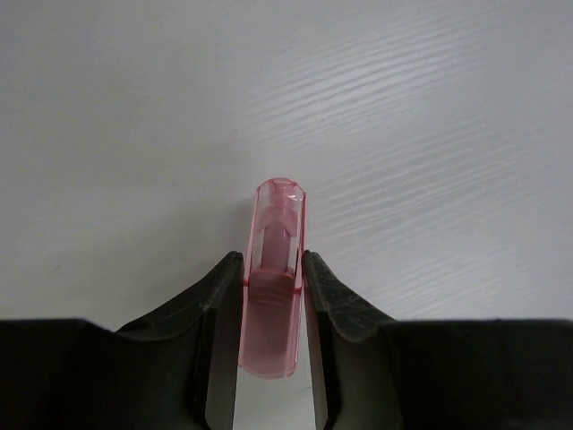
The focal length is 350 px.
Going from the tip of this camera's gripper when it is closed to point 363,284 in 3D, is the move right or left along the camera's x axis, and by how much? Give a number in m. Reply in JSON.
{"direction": "right", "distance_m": 0.046}

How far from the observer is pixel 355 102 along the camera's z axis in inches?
6.88

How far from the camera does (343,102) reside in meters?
0.174

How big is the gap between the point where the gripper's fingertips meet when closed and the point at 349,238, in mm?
52

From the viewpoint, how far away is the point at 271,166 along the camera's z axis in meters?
0.176

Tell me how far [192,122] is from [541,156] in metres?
0.184

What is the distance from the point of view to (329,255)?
185 mm

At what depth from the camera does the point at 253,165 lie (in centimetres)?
17.5

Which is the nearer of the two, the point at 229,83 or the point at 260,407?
the point at 229,83

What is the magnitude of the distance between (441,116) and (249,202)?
10.8 centimetres

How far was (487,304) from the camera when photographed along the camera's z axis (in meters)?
0.196

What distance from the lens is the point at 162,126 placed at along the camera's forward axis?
6.67 inches

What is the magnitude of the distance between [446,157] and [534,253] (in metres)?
0.076

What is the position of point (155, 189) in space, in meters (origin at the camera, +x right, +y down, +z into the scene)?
(-0.066, -0.015, 0.173)

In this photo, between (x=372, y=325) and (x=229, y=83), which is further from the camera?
(x=229, y=83)

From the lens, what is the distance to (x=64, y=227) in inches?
6.79

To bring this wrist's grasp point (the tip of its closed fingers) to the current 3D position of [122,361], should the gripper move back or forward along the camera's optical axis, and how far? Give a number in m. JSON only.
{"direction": "back", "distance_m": 0.105}

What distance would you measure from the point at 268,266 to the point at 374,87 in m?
0.104

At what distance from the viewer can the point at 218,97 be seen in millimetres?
169

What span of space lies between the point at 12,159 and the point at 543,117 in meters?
0.269

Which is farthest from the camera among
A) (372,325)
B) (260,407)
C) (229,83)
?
(260,407)

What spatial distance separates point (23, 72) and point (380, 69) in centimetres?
17.0

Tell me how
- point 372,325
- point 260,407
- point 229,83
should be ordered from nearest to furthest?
point 372,325, point 229,83, point 260,407

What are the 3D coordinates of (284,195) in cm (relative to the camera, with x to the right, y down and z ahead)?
(-0.2, -1.0, 14.0)

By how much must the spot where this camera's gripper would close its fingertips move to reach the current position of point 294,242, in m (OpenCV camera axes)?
(0.008, -0.007, -0.010)

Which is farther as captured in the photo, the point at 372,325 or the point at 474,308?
the point at 474,308

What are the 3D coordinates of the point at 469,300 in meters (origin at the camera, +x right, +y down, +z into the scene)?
(0.101, 0.045, 0.195)
